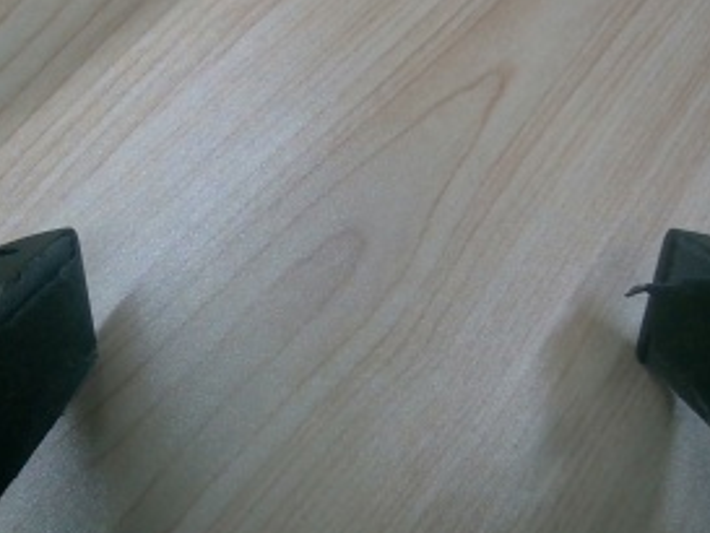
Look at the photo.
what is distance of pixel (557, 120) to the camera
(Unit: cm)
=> 11.6 cm
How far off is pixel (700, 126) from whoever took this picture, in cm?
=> 11.8 cm
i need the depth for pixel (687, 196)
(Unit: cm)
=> 11.1 cm
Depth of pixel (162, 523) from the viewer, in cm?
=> 8.4 cm
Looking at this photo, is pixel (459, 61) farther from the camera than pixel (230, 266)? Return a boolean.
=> true
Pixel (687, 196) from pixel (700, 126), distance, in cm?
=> 1.8 cm
